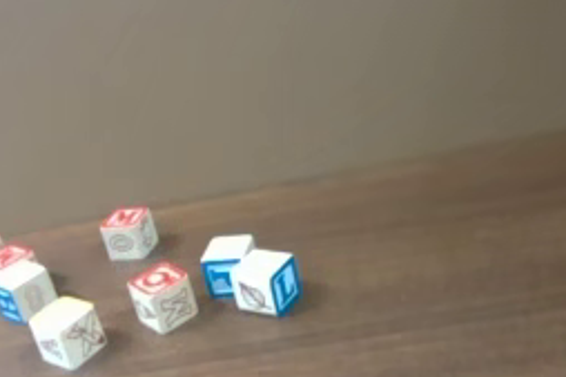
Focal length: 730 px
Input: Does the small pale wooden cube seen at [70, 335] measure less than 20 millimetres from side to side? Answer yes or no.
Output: no
